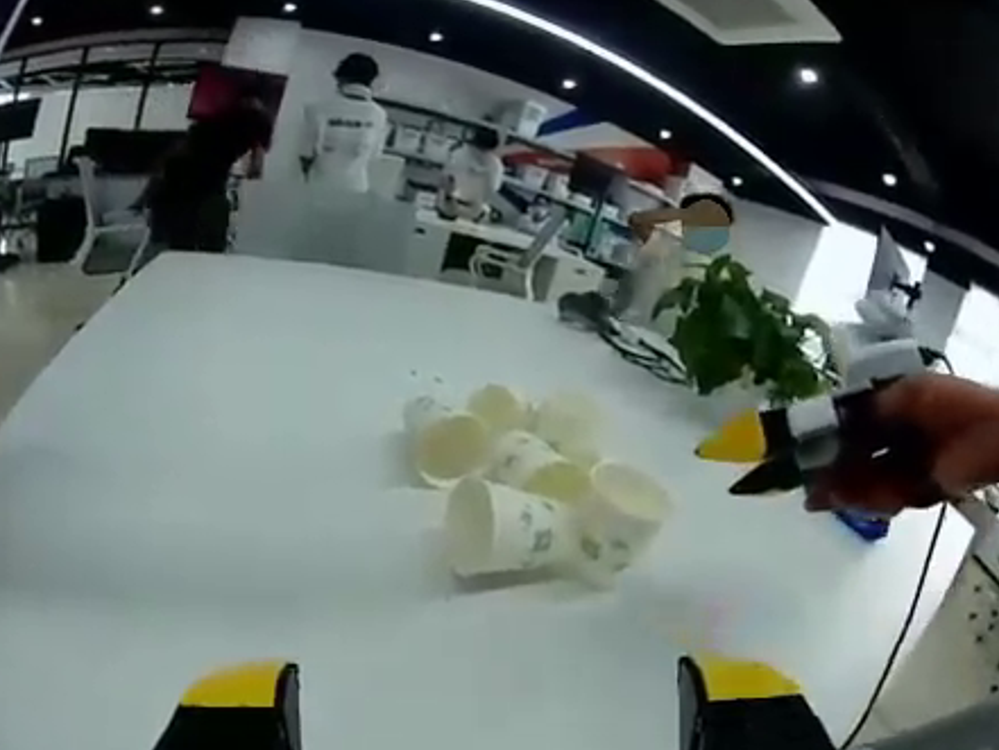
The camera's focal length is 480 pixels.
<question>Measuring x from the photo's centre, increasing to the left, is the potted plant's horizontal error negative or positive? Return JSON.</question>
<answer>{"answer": "negative"}</answer>
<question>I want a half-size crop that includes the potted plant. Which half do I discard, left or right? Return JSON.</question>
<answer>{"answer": "left"}</answer>
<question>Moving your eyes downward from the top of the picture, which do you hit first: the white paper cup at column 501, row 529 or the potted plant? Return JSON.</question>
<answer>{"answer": "the potted plant"}</answer>
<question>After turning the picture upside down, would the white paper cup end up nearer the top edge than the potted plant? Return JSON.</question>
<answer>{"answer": "yes"}</answer>
